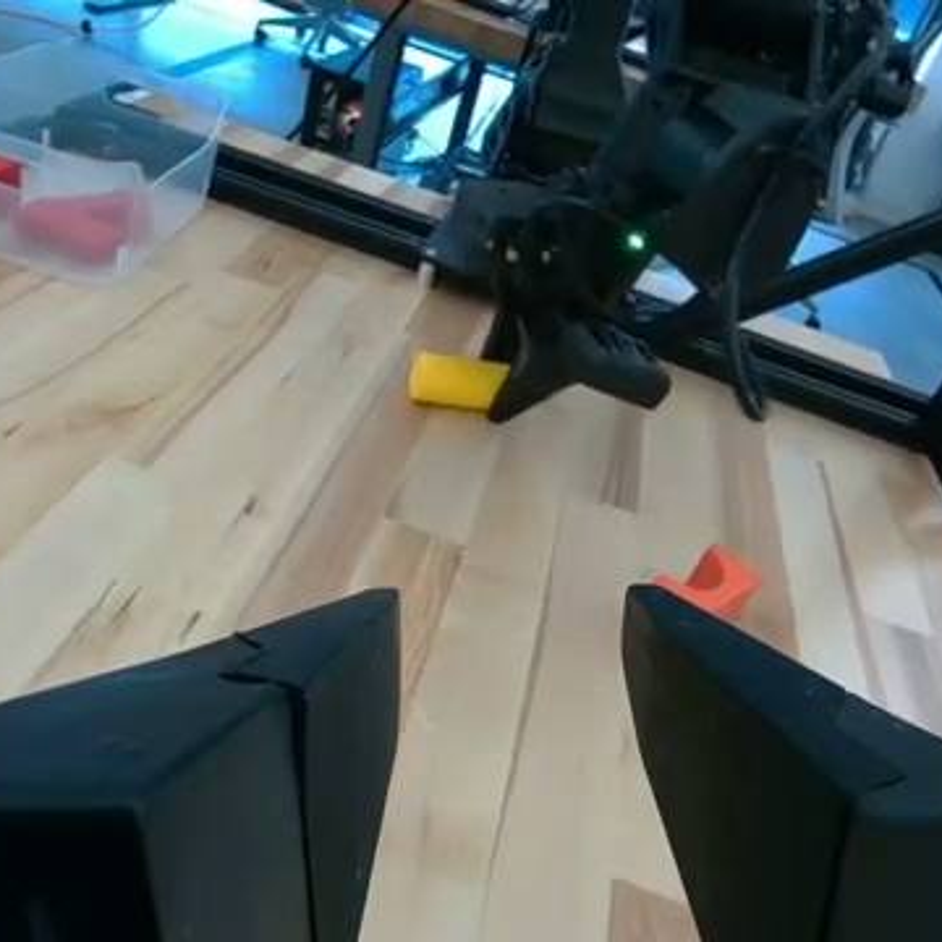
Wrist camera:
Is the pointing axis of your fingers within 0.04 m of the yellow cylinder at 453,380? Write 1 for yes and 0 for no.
0
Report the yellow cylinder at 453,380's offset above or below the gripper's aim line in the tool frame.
0.064 m down
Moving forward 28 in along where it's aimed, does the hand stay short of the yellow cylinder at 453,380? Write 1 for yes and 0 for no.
0
